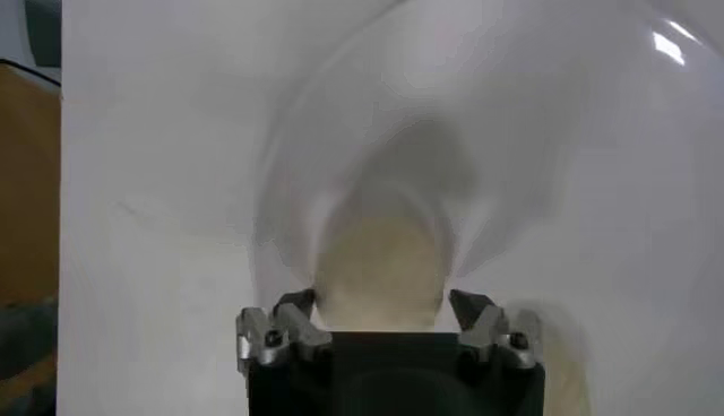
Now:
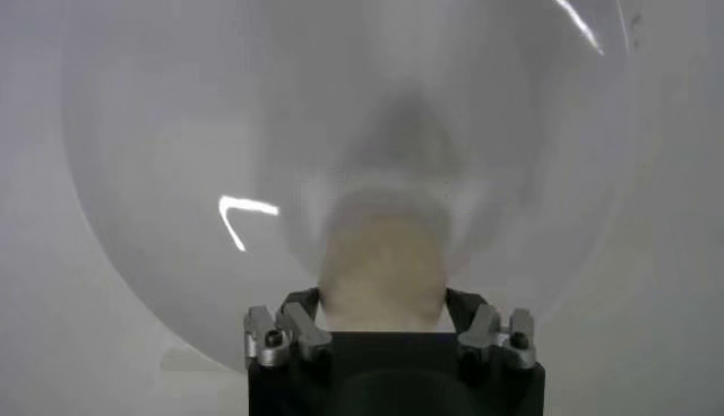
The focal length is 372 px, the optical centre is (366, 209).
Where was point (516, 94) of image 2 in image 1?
[656, 219]
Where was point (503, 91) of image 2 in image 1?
[644, 215]
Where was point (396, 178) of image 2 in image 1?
[534, 289]
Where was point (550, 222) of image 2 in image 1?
[685, 341]
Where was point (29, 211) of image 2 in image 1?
[195, 299]
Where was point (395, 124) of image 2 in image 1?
[538, 241]
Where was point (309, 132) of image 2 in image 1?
[457, 244]
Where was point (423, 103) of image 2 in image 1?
[566, 223]
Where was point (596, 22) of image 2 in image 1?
out of view
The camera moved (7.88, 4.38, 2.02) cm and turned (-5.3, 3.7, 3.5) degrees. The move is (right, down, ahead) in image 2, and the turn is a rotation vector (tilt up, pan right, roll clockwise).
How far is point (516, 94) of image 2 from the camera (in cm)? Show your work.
Same point in image 1: (656, 219)
Lens distortion: small
Corrected for the turn = (656, 219) rotated by (5.3, -3.7, -3.5) degrees = (619, 169)
Disparity in x = 619 − 516 = 103 px
Pixels from centre = 619 − 366 = 253 px
Depth = (focal length × move right − pixels from centre × move ahead) ÷ disparity = (372 × 7.88 − 253 × 2.02) ÷ 103 = (2931.36 − 511.06) ÷ 103 = 2420.3 ÷ 103 = 23.5 cm
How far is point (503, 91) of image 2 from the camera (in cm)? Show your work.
Same point in image 1: (644, 215)
Lens distortion: small
Corrected for the turn = (644, 215) rotated by (5.3, -3.7, -3.5) degrees = (608, 165)
Disparity in x = 608 − 503 = 105 px
Pixels from centre = 608 − 366 = 242 px
Depth = (focal length × move right − pixels from centre × move ahead) ÷ disparity = (372 × 7.88 − 242 × 2.02) ÷ 105 = (2931.36 − 488.84) ÷ 105 = 2442.52 ÷ 105 = 23.3 cm
